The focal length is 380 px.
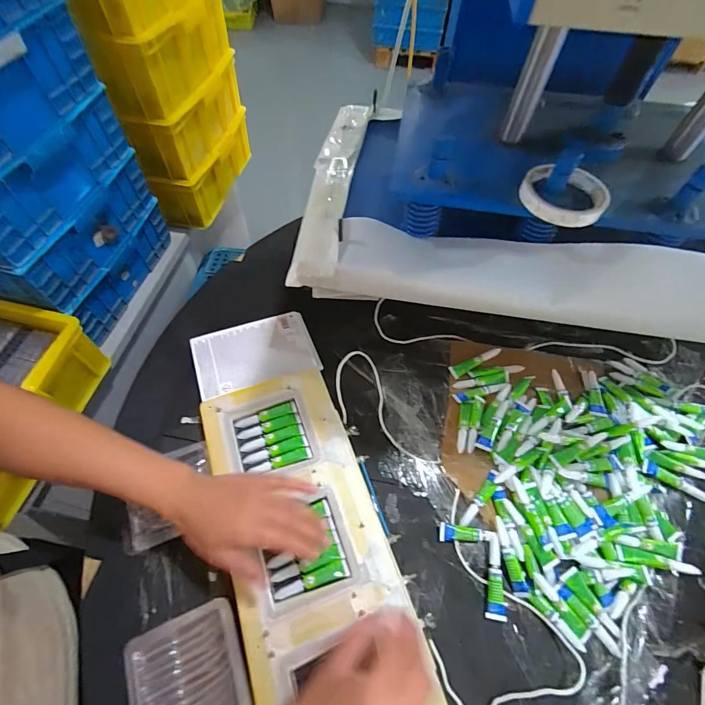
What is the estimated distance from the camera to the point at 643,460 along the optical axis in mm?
503

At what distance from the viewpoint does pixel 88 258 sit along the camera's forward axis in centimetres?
71.9

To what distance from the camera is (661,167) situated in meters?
0.479

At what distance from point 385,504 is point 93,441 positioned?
1.097 ft

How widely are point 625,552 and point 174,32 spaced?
3.592 feet

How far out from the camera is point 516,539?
0.447 metres

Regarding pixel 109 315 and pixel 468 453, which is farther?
pixel 109 315

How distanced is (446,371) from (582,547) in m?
0.266

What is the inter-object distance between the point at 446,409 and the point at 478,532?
160 mm

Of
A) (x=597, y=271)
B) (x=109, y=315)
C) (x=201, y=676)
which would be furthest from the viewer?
(x=109, y=315)

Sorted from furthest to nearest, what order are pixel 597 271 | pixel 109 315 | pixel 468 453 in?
pixel 109 315, pixel 468 453, pixel 597 271

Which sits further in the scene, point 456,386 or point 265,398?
point 456,386

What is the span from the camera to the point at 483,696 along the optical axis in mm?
386

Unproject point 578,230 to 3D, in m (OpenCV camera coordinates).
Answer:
(0.263, -0.142, 0.442)

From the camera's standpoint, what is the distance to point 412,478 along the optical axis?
0.496 m

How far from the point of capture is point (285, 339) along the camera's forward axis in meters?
0.583

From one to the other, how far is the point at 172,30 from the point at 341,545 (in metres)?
0.930

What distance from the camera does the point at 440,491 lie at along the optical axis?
0.486 m

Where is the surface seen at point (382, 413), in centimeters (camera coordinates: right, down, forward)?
(4.2, 8.8, 54.0)

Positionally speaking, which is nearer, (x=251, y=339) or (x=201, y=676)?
(x=201, y=676)

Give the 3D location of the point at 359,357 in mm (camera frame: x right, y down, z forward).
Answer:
(10, 8, 567)

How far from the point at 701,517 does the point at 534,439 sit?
0.716ft

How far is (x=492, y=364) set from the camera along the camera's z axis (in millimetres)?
567
